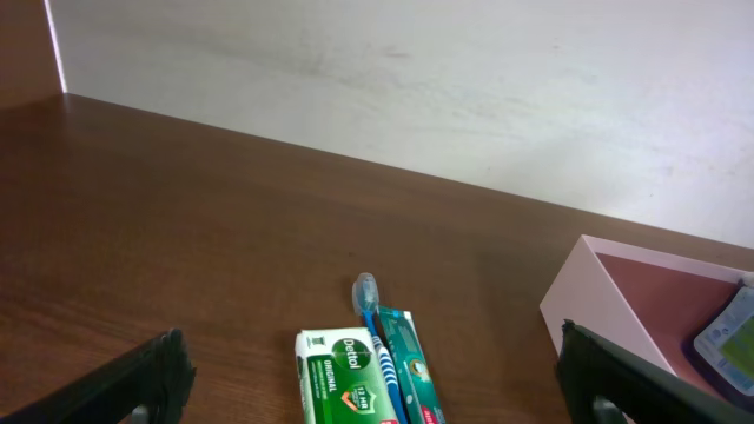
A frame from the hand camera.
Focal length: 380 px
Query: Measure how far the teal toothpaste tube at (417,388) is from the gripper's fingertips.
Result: 19.2 cm
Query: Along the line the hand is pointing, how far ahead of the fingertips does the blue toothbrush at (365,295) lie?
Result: 19.5 cm
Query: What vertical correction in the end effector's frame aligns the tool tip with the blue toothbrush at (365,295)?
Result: down by 13.7 cm
